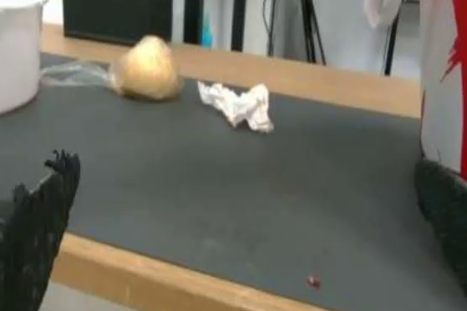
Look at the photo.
Estimate the actual length of the bagged pale bun.
(1) 25.0 cm (2) 14.6 cm (3) 8.5 cm
(3) 8.5 cm
What's the camera depth reading for the bagged pale bun?
(1) 52.1 cm (2) 30.0 cm
(1) 52.1 cm
